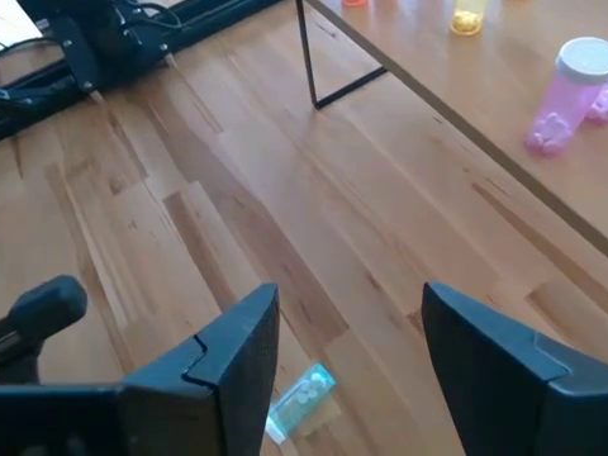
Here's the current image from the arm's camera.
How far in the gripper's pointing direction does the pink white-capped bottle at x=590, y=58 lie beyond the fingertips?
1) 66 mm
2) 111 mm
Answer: 2
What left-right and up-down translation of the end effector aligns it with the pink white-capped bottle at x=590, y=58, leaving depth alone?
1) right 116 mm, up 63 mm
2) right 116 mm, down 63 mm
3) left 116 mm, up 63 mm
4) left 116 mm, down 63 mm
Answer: 1
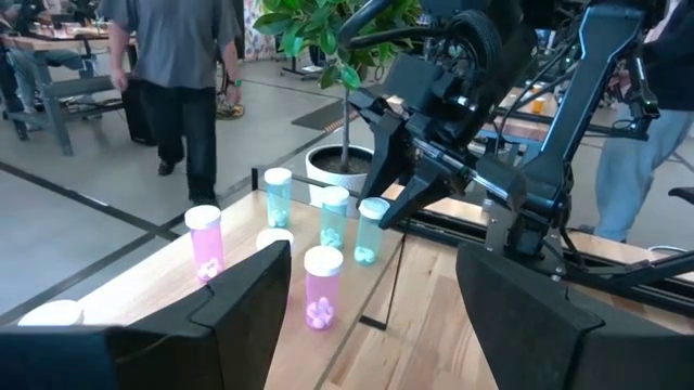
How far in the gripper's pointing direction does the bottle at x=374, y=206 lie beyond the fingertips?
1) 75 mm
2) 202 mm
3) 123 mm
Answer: 2
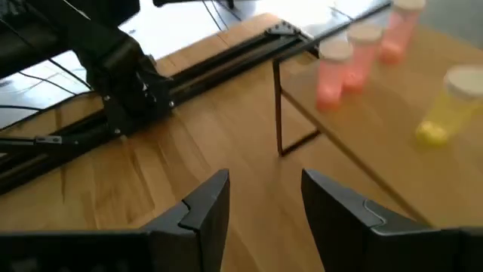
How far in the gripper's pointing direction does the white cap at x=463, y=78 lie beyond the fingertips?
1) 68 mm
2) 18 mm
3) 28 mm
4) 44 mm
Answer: 1
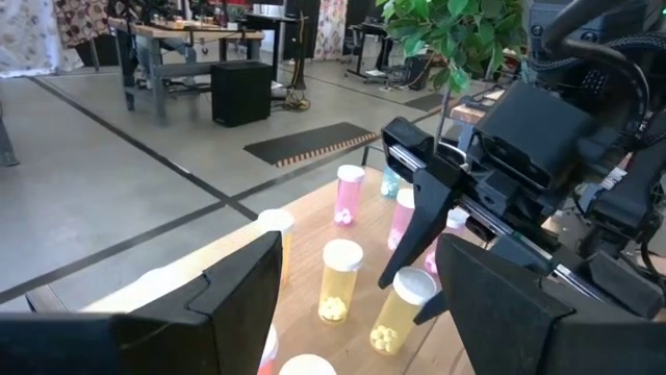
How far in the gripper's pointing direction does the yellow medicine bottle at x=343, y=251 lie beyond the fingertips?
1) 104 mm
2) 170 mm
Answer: 1
